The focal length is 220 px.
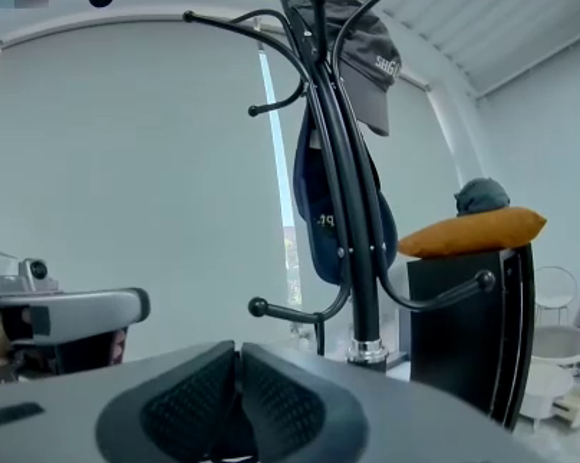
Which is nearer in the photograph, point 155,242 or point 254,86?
point 155,242

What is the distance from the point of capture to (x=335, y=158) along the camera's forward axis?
0.27 metres

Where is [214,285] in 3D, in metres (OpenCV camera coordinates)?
(-0.278, 0.206, 0.765)

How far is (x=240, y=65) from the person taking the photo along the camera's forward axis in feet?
3.29

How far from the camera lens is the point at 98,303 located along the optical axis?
0.10m

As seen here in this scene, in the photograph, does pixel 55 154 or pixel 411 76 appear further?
pixel 411 76

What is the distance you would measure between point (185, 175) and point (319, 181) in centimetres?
67.3

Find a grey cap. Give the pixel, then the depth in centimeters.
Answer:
(369, 58), 29.1 centimeters

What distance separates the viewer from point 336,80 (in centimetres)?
28.3

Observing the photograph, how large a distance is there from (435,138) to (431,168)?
41.7 centimetres

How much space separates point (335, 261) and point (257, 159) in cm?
77.6

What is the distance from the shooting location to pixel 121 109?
69.6cm

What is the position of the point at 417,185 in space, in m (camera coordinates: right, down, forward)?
(0.878, -0.313, 1.436)

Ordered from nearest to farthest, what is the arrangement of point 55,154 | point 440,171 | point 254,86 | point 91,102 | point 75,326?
1. point 75,326
2. point 55,154
3. point 91,102
4. point 254,86
5. point 440,171

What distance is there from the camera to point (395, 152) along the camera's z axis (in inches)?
55.15

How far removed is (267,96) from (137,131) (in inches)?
26.01

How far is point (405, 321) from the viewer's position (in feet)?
4.32

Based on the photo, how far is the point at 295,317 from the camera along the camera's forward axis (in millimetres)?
221
